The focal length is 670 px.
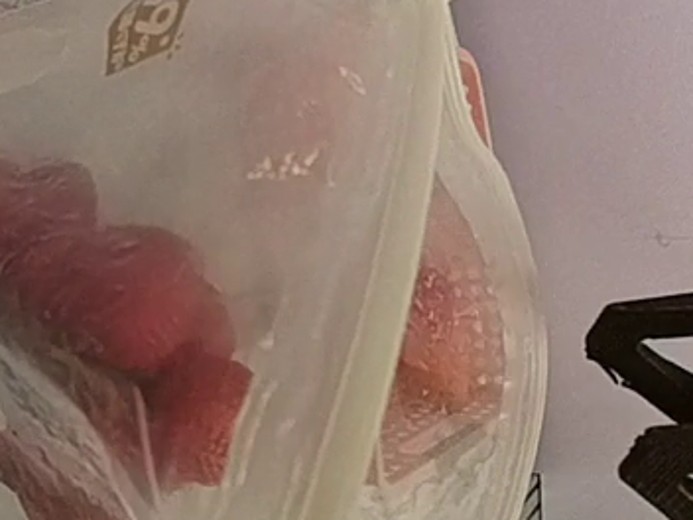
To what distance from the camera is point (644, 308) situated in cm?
16.3

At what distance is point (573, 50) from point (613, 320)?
1.935ft

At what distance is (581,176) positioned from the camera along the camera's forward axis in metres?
0.694

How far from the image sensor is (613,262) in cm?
68.9

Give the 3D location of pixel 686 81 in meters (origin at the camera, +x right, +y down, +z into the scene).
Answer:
(0.350, -0.184, 0.610)

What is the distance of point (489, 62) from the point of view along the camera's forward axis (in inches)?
28.79

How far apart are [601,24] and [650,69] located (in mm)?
70

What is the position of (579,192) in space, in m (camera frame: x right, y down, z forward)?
(0.255, -0.076, 0.697)

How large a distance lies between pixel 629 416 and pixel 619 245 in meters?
0.193

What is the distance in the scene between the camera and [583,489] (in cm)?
74.2

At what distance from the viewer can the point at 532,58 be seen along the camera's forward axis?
70.2 centimetres

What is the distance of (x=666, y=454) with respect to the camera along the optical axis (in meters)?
0.132

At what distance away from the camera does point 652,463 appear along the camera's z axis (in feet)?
0.437

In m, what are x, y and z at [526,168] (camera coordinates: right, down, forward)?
(0.203, -0.103, 0.728)

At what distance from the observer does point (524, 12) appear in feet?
2.282
